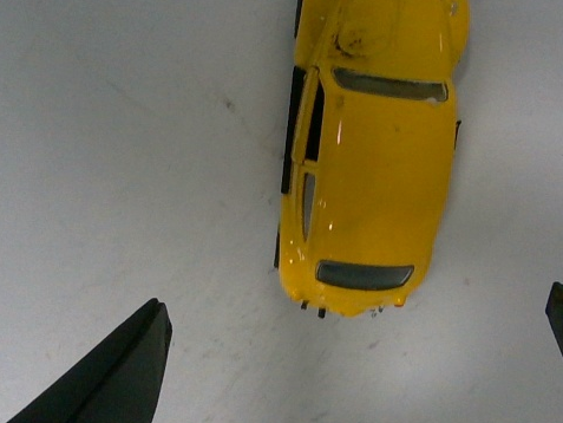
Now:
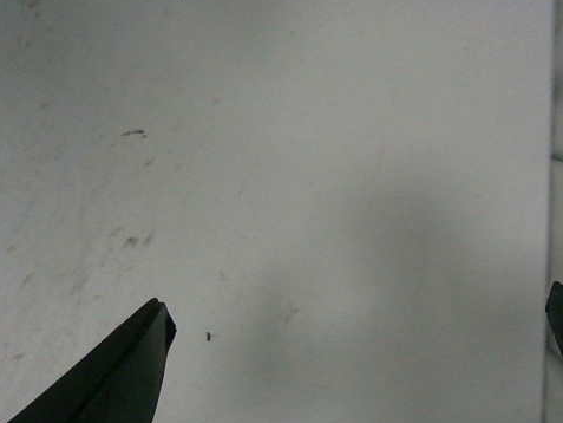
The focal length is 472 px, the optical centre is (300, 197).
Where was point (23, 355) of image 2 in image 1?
out of view
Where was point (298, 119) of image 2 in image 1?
hidden
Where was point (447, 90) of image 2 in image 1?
out of view
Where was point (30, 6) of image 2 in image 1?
[282, 156]
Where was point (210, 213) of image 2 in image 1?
[428, 410]
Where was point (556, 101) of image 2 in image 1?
out of view
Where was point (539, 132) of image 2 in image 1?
out of view
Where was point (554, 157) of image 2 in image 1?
out of view
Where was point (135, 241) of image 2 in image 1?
out of view
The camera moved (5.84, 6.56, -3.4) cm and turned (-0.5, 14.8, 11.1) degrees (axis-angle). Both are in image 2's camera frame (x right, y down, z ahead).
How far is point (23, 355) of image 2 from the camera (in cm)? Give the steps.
Same point in image 1: out of view, so can't triangulate
Estimated depth ≈ 19.4 cm
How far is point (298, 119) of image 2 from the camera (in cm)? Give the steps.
Same point in image 1: hidden, so can't triangulate
Estimated depth ≈ 23.4 cm
